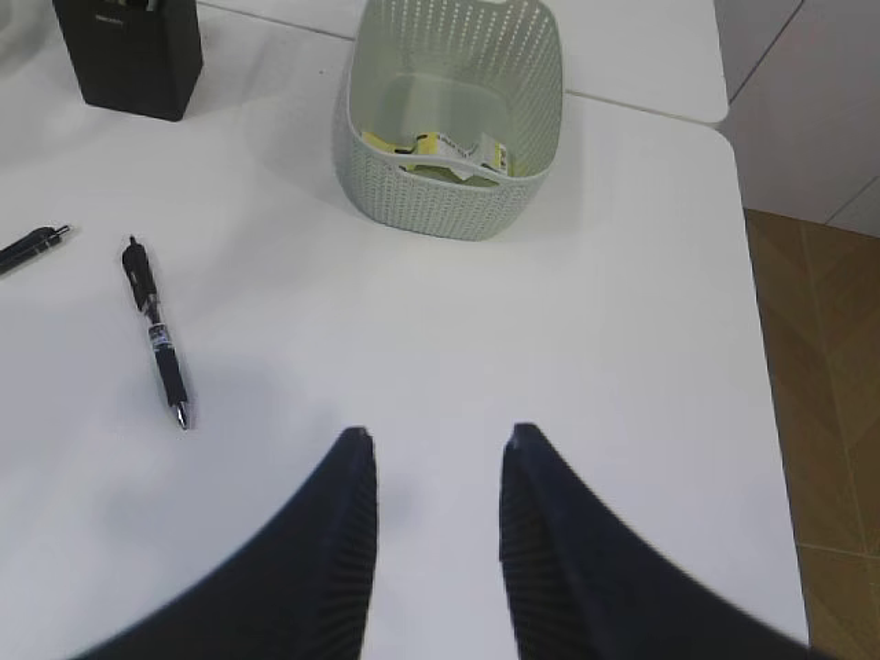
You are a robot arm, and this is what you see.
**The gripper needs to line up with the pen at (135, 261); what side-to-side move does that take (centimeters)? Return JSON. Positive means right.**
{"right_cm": -19.6}

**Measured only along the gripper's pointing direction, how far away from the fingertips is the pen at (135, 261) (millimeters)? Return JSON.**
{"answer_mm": 333}

